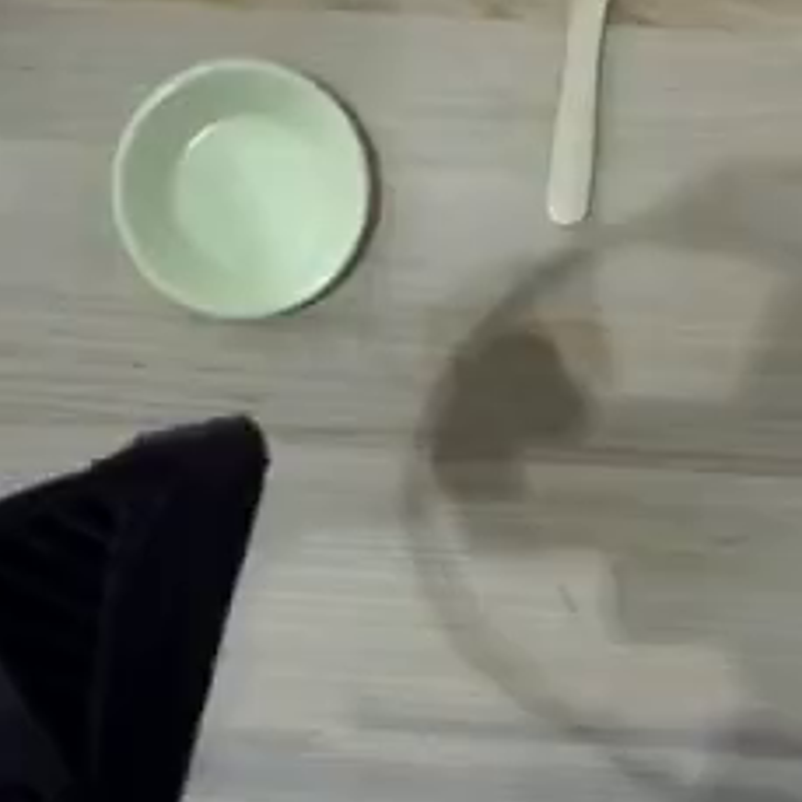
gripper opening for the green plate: 8.0 centimeters
